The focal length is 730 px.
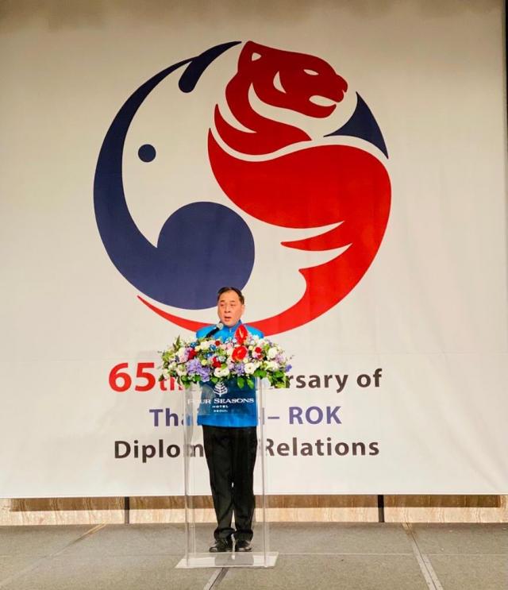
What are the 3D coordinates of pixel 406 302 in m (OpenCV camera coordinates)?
(1.06, 0.05, 5.09)

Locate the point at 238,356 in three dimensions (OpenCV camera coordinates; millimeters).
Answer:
(-83, 328, 3936)

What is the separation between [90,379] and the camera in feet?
17.1

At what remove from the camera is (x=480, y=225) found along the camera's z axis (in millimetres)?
5109

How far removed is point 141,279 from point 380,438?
201 centimetres

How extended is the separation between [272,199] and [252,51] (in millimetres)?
1131

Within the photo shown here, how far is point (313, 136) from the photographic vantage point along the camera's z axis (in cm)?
527

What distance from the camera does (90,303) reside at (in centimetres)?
528

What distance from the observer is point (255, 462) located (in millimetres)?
4133

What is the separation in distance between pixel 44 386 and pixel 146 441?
0.85 meters

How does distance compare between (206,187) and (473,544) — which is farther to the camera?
(206,187)

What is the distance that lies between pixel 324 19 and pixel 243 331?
2.62 meters

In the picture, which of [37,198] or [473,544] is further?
[37,198]

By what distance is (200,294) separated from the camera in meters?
5.23

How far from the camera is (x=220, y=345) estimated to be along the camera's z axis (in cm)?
401

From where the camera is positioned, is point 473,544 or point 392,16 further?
point 392,16

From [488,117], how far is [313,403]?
2369 millimetres

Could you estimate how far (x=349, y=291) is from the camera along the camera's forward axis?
5.14 metres

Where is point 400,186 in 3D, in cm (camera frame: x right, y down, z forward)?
(103, -77, 518)

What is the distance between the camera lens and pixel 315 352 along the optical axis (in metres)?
5.10

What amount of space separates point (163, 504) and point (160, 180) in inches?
92.6
